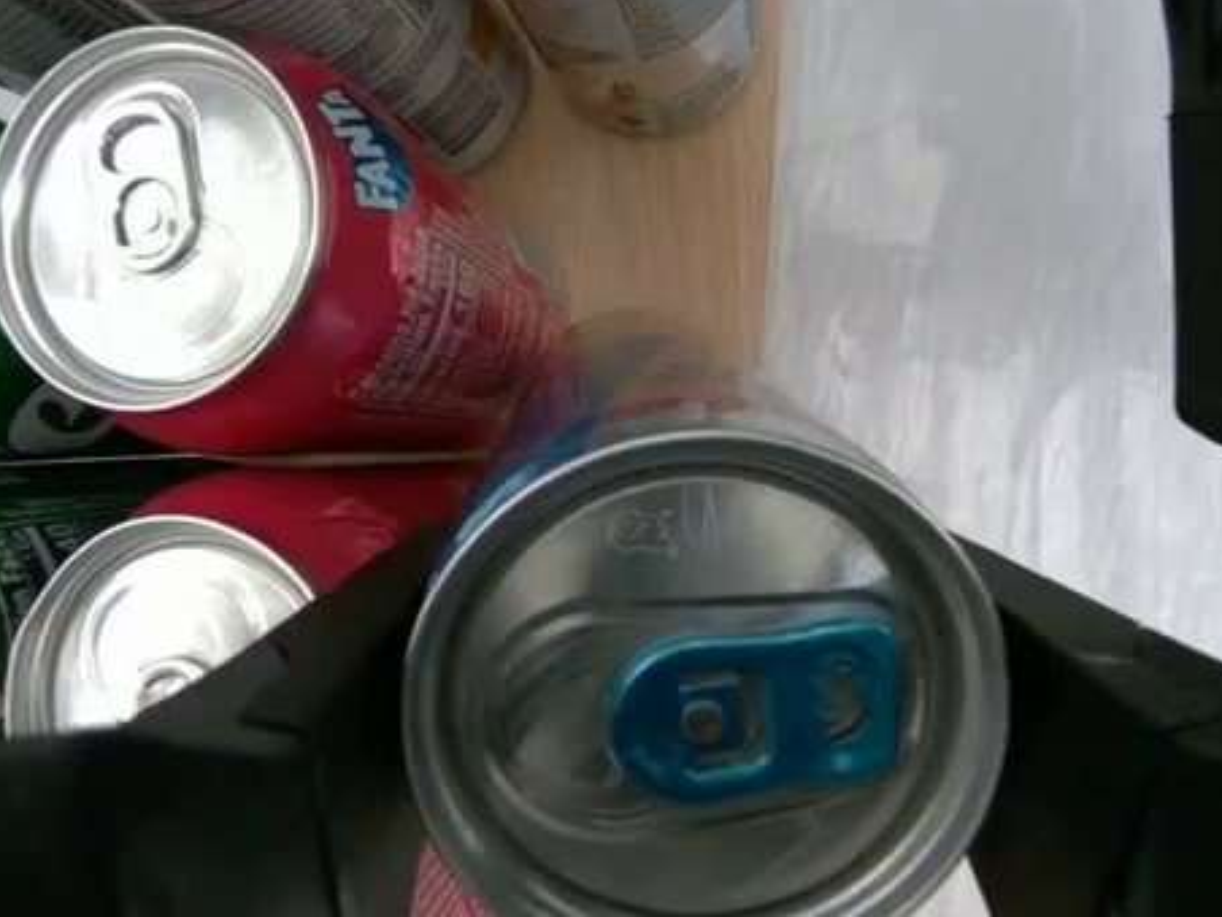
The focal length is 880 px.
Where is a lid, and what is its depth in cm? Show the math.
Position in the image: (155, 196)
Edge pixels: (152, 28), (152, 409)
Size in pixels = 409 − 28 = 381 px
True size ≈ 5.4 cm
Depth = focal length × true size / size in pixels = 880 × 5.4 / 381 = 12.5 cm
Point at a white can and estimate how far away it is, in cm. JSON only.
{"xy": [636, 12], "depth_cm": 16.5}
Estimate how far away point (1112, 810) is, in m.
0.070
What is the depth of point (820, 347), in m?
0.266
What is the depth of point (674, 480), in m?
0.075
